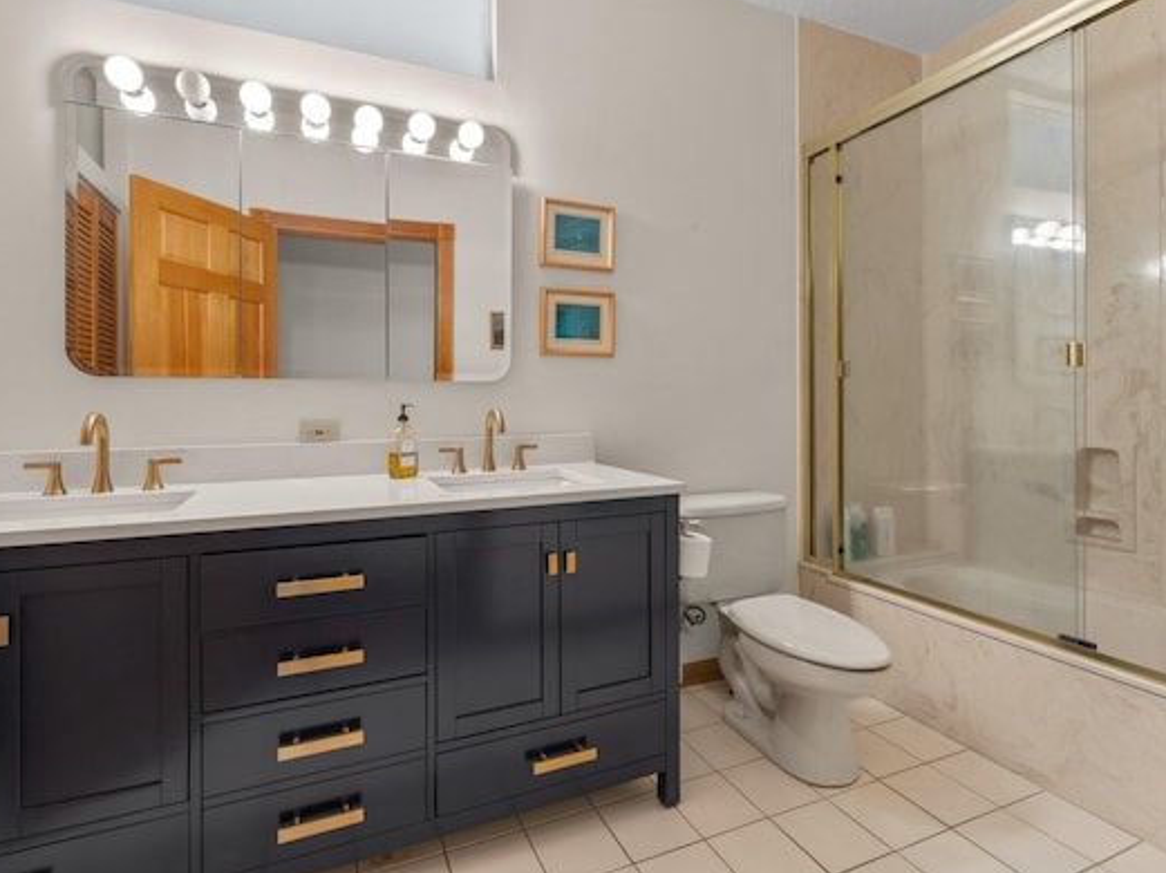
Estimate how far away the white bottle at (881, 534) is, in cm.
245.1
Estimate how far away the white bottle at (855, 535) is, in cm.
247.1
